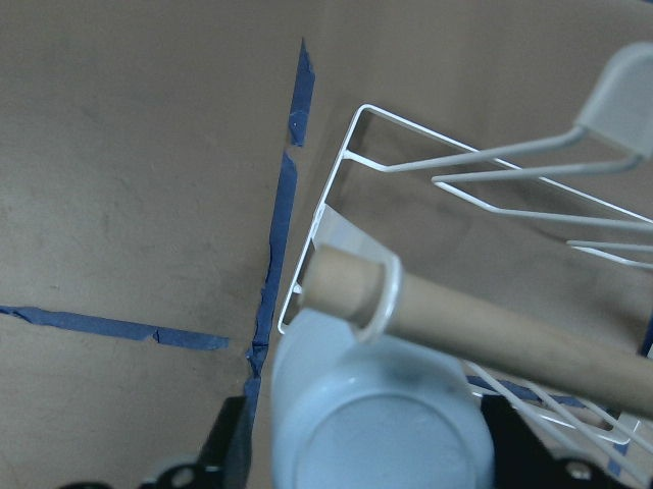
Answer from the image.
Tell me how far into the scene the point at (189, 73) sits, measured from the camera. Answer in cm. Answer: 26.2 cm
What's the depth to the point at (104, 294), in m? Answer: 0.273 m
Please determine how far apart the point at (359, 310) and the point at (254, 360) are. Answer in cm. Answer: 19.9 cm
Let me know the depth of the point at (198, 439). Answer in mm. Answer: 289 mm
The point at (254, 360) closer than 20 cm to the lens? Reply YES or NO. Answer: NO
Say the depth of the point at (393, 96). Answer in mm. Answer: 273 mm
